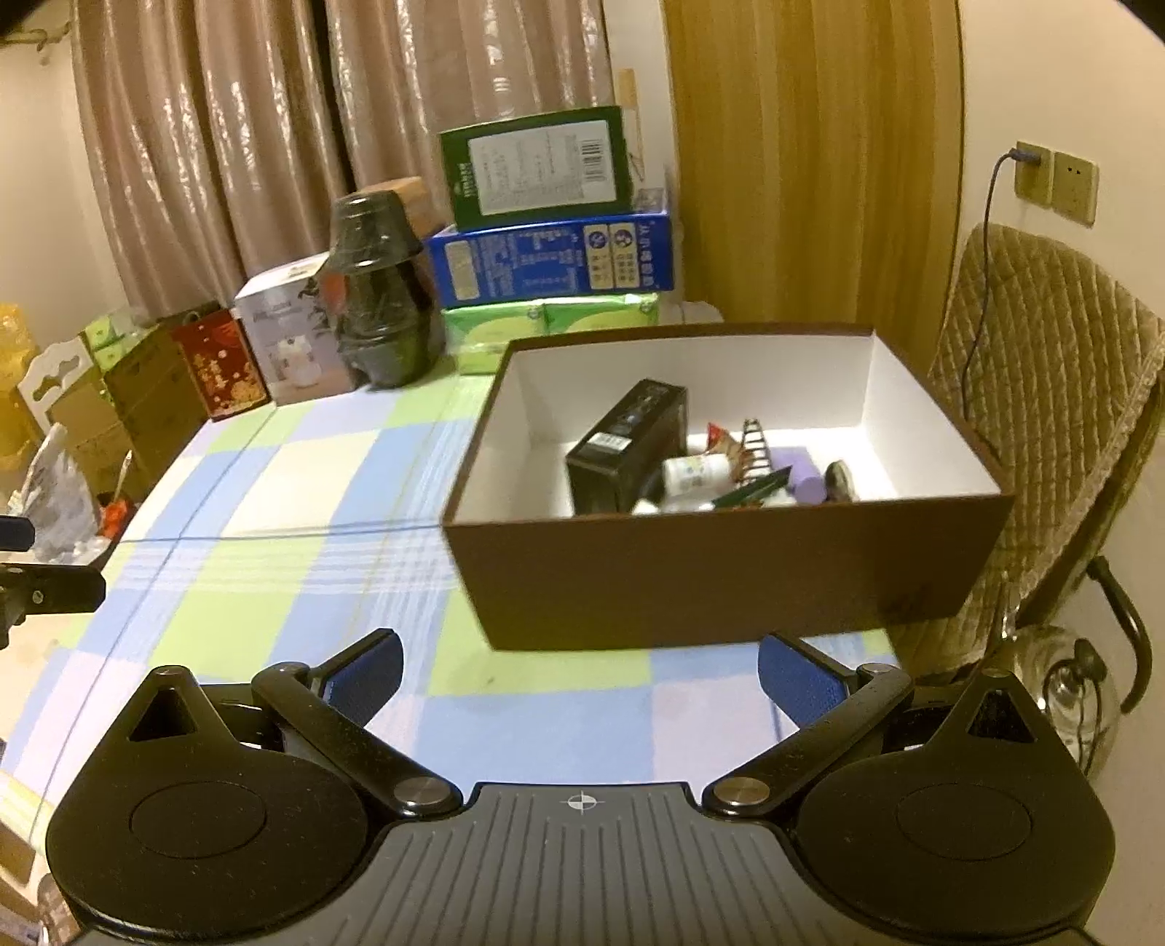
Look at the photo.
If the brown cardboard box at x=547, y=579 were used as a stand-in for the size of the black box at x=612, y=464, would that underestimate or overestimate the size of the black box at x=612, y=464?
overestimate
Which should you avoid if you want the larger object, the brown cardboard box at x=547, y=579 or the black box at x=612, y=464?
the black box
